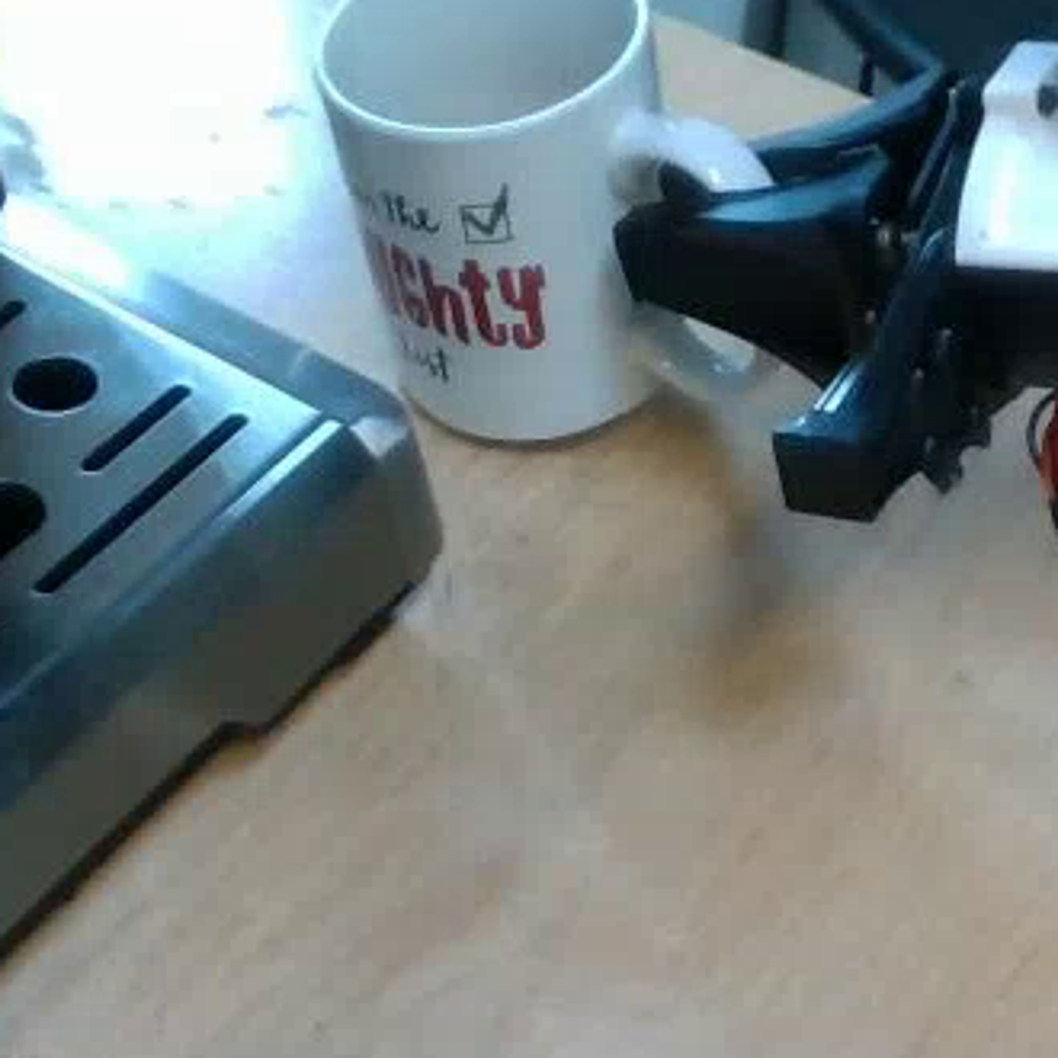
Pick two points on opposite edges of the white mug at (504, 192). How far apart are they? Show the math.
Real size: about 8.9 cm
Endpoints: (363, 232), (721, 131)
Size in pixels = sqrt((721 - 363)^2 + (232 - 131)^2) = 372 px
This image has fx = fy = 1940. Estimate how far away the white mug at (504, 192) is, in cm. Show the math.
Depth = focal length * real size / size in pixels = 1940 * 8.9 / 372 = 46.4 cm
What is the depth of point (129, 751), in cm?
39.3
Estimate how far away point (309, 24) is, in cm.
63.0
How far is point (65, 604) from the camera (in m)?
0.390
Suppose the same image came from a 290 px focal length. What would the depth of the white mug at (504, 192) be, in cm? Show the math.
Depth = focal length * real size / size in pixels = 290 * 8.9 / 372 = 6.9 cm
